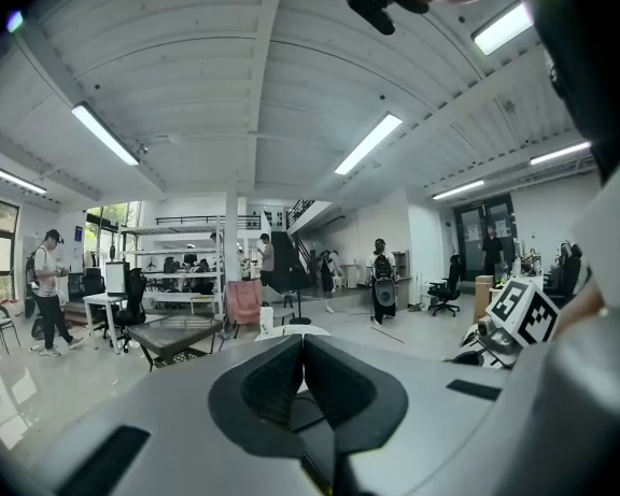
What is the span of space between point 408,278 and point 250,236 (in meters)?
7.07

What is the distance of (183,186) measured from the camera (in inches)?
107.47

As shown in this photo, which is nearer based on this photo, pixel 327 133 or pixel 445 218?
pixel 327 133

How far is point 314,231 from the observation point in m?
6.83

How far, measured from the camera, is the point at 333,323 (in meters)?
2.92

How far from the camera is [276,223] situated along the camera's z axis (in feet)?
23.18

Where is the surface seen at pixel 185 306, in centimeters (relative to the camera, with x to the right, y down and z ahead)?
(-248.0, 115.5, 265.3)

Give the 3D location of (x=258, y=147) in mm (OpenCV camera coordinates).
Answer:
(-753, -1517, 2181)

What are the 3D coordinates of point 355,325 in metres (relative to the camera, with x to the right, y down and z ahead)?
(0.836, 1.396, 2.731)

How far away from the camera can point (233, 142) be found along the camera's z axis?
6.454 ft

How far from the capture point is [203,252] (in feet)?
8.22

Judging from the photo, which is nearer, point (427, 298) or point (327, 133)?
point (327, 133)

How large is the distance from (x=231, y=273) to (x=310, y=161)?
2.50 meters

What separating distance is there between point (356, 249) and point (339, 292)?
149.6 centimetres

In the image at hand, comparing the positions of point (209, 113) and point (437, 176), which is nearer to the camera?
point (209, 113)

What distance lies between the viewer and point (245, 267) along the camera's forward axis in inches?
280.54

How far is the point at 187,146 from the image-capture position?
1.83 meters

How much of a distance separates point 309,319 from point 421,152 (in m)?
3.66

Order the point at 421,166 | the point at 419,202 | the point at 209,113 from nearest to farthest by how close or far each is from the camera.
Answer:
1. the point at 209,113
2. the point at 421,166
3. the point at 419,202

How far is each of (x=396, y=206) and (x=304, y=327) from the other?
372.1 cm

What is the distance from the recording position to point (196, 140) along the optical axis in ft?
5.74

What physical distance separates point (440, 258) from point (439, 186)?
1.87 metres

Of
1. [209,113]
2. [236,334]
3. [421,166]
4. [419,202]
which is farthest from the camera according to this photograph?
[419,202]
